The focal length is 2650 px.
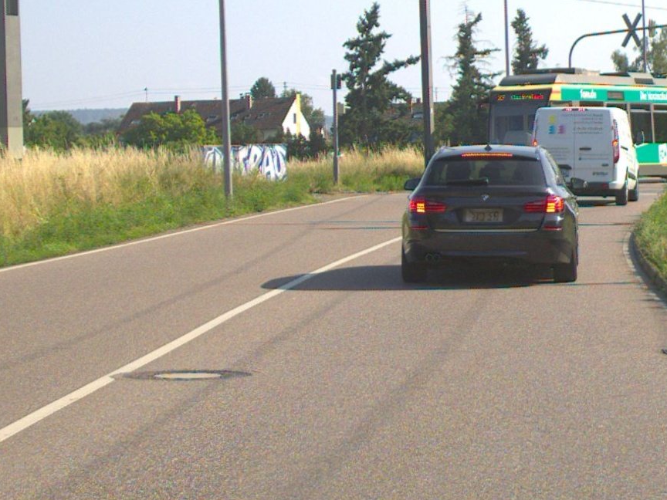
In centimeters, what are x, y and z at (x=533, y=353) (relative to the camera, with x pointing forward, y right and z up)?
(1845, 139, -72)

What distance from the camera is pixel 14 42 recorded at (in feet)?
154

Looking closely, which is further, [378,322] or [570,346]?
[378,322]

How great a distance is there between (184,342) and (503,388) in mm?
4448

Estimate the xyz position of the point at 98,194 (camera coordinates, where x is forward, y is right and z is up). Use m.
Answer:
(42.96, -3.80, 0.89)

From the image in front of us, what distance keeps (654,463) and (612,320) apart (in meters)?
9.27

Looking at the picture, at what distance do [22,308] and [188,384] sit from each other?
293 inches

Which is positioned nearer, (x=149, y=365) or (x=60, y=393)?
(x=60, y=393)

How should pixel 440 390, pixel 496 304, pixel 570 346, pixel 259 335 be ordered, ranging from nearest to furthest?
pixel 440 390 → pixel 570 346 → pixel 259 335 → pixel 496 304

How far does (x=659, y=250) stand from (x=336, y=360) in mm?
15019

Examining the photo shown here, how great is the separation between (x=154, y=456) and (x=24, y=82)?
34779 millimetres

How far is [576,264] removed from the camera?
1181 inches

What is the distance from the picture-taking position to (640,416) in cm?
1441

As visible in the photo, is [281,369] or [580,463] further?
[281,369]

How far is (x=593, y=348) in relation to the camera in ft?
61.7

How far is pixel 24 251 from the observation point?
32779 millimetres

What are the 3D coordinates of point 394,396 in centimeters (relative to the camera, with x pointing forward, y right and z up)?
(1551, 36, -85)

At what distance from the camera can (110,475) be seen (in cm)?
1206

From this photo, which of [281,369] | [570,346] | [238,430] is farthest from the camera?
[570,346]

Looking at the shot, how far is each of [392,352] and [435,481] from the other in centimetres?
708

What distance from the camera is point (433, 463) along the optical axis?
12.3m

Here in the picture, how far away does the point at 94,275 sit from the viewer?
28.6m

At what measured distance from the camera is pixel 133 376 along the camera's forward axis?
17.1 m
